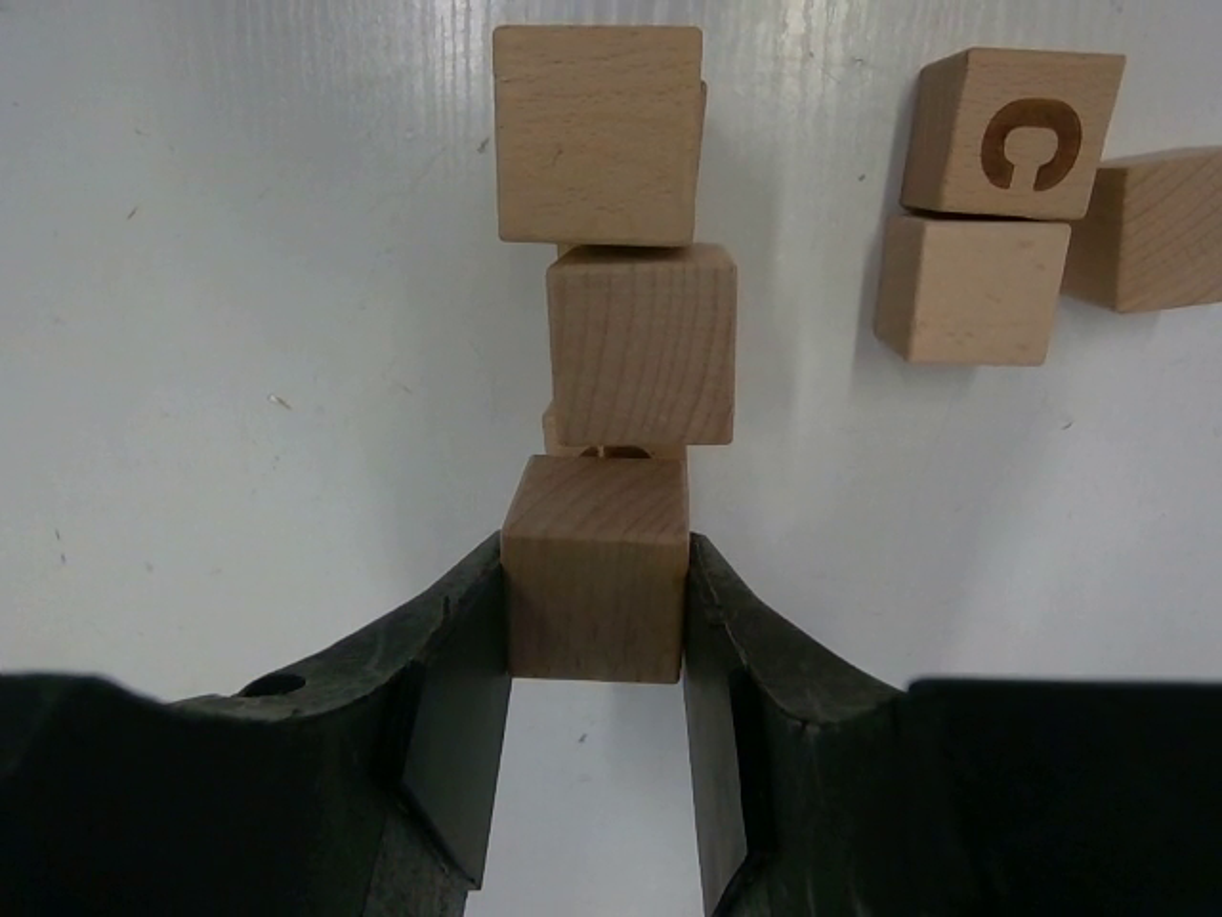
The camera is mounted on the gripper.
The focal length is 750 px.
Question: Seen from the camera, does reaching the plain light-tan wooden cube at column 969, row 287 from its right put the hand between the plain block at column 642, row 319 and the plain light-tan wooden cube at column 969, row 287?
Answer: no

Question: Suppose the plain light-tan wooden cube at column 969, row 287 is centered in the frame; which way should the camera turn to center the plain block at column 642, row 319 instead, right or left?
Answer: left

